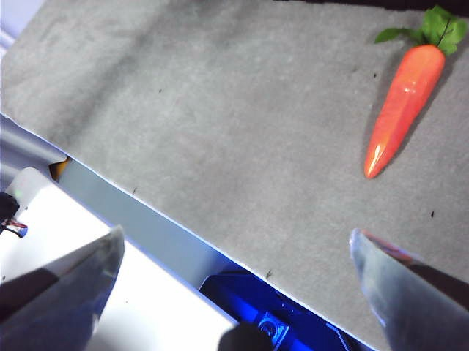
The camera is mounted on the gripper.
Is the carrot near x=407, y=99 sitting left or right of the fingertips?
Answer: right
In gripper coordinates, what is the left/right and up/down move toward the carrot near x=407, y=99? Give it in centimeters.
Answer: right: 15.8 cm; up: 2.6 cm
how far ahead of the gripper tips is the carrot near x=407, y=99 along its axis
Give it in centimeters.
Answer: 20.3 cm
